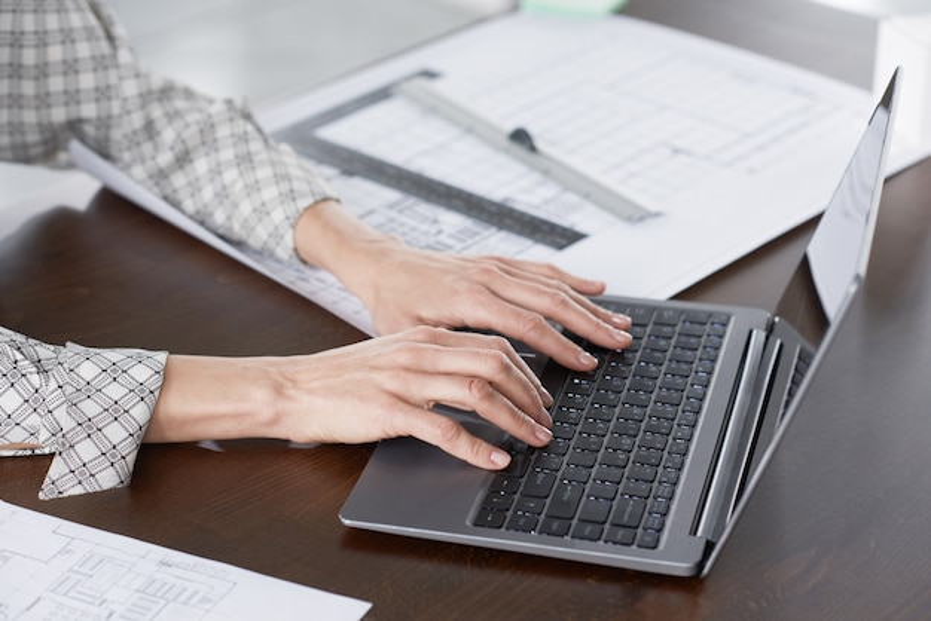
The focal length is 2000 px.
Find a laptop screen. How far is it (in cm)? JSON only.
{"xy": [839, 236], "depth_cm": 114.9}
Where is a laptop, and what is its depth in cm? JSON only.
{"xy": [649, 418], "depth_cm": 118.9}
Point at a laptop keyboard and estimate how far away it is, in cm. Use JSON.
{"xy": [614, 437], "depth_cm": 117.0}
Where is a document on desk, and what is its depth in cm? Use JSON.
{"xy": [600, 121], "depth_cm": 160.9}
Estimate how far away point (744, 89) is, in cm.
165.3
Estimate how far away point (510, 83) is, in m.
1.68
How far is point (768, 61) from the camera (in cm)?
169.8
